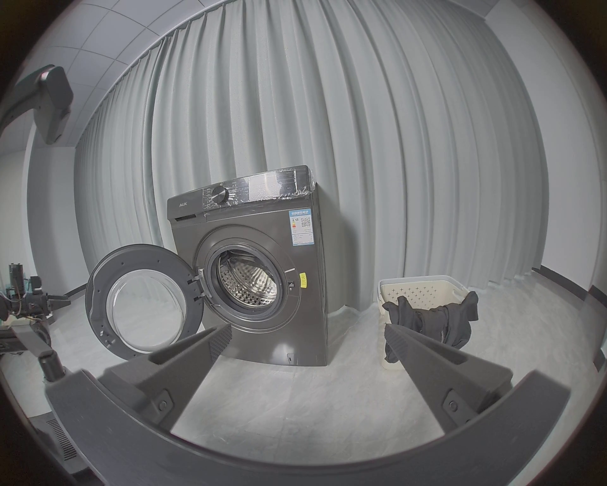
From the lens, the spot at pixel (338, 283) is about 1019mm away.
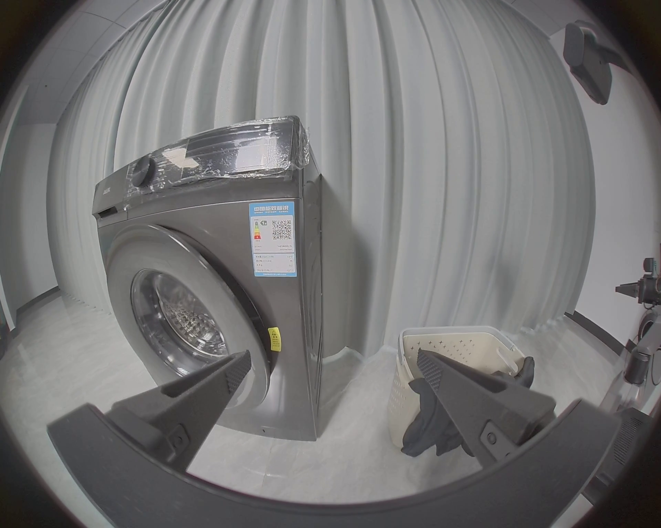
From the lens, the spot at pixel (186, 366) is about 357mm away.
